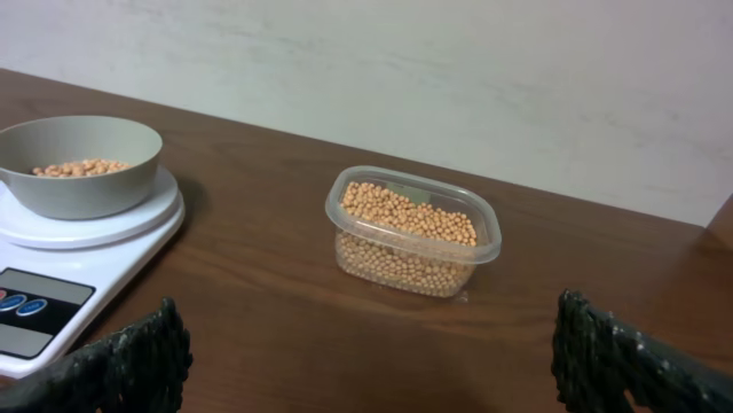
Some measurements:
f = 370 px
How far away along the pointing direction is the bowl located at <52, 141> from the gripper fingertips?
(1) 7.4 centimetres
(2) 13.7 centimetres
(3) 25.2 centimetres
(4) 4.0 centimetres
3
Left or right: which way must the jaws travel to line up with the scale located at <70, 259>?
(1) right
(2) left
2
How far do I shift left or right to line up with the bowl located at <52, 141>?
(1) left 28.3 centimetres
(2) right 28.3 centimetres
1
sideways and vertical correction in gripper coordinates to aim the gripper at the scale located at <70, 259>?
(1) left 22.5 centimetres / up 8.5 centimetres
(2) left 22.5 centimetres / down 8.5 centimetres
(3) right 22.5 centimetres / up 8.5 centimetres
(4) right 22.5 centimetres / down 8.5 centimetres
2
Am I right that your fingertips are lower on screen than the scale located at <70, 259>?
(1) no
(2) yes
2
